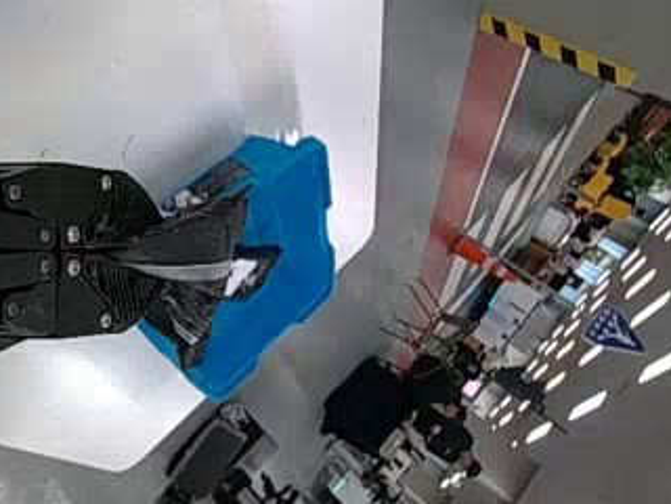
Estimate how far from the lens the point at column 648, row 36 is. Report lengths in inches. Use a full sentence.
From where the picture was taken, the point at column 648, row 36 is about 78.3 inches away.
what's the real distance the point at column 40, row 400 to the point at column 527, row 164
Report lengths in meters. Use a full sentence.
A string stretched from the point at column 40, row 400 to the point at column 527, row 164 would measure 5.824 meters.
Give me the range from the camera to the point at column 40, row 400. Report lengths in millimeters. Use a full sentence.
The point at column 40, row 400 lies at roughly 444 millimeters from the camera.
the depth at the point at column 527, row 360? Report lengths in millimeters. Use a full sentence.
Seen from the camera, the point at column 527, row 360 lies at a depth of 9065 millimeters.
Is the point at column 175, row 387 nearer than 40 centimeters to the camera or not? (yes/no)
No
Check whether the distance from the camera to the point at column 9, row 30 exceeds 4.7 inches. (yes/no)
Yes
